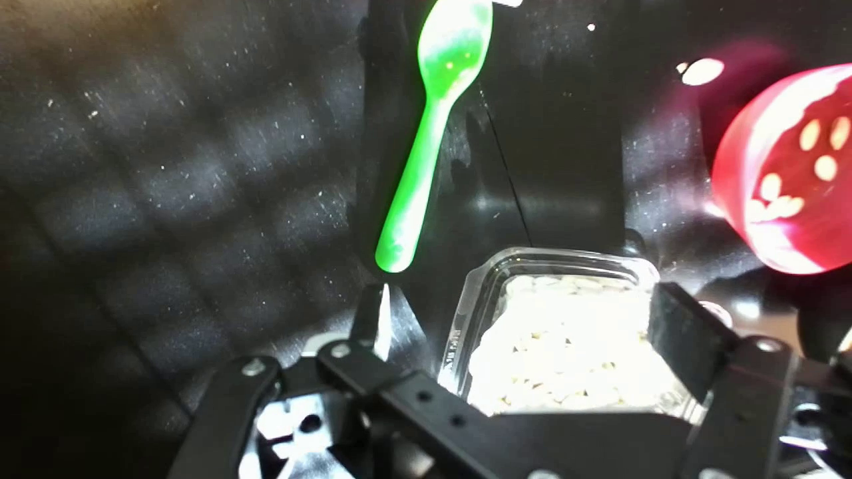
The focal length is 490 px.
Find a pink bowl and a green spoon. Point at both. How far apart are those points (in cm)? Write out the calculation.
Pink bowl: at (739, 166), depth ≈ 26.9 cm
Green spoon: at (420, 166), depth ≈ 26.1 cm
Offset in the image plane ≈ 17.6 cm
Depth offset = 26.9 − 26.1 = 0.8 cm
Straight-line distance = √(offset in the image plane² + depth offset²) = √(17.6² + 0.8²) = 17.6 cm
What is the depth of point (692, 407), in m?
0.291
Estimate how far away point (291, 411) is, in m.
0.110
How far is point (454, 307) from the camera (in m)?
0.317
